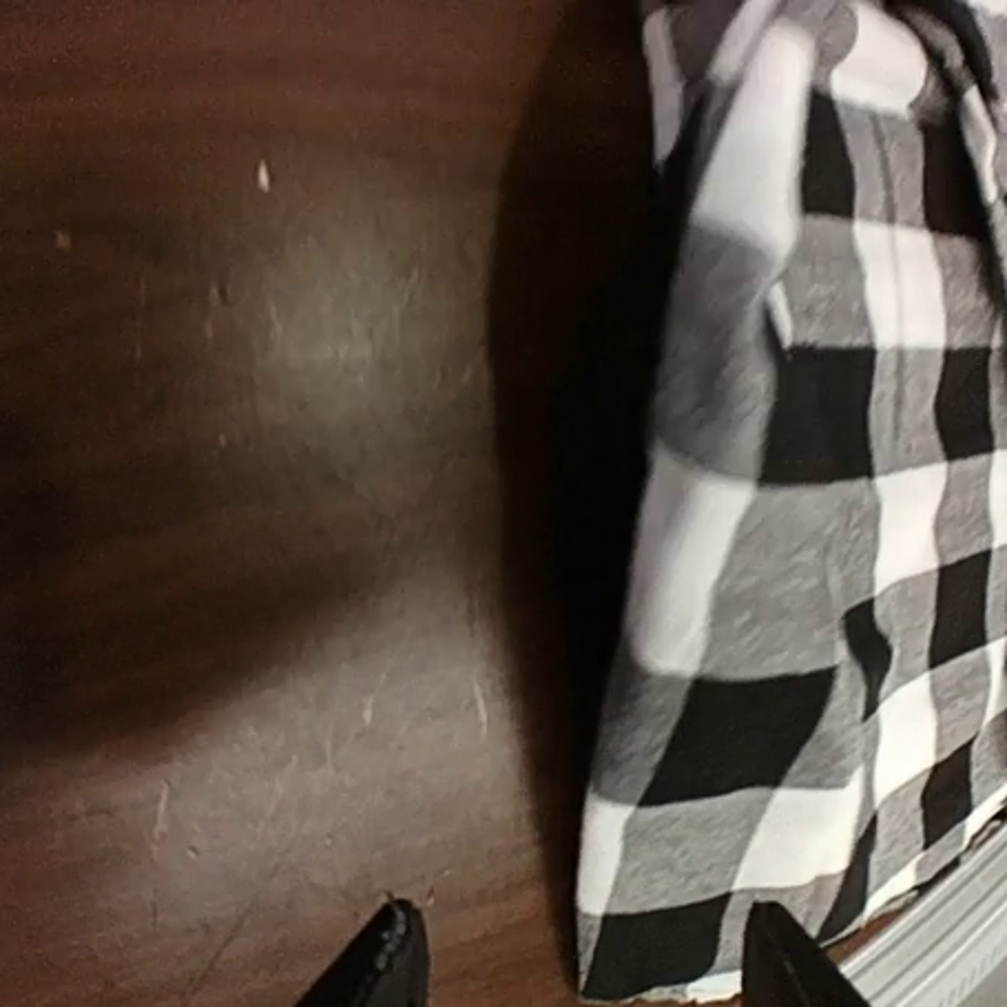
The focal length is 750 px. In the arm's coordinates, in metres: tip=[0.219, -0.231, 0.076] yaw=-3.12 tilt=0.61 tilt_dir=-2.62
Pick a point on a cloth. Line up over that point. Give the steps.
Cloth: at (875, 585)
Where the gripper would land: (411, 761)
Error right in the picture ≈ 0.142 m
Error up in the picture ≈ 0.027 m
Picture right, in the arm's axes = (cos(yaw), sin(yaw)) = (cos(-3.12), sin(-3.12)) = (-1.000, -0.022)
Picture up, in the arm's axes = (-sin(yaw), cos(yaw)) = (0.022, -1.000)
Move = error right * picture right + error up * picture up = 0.142 * (-1.000, -0.022) + 0.027 * (0.022, -1.000) = (-0.141, -0.030) m
New position = tip + move = (0.219, -0.231) + (-0.141, -0.030) = (0.078, -0.261) m
Distance to move = sqrt((-0.141)^2 + (-0.030)^2) = 0.144 m
Lined up to begin with (within 0.02 m)? 0.144 >= 0.02, so no
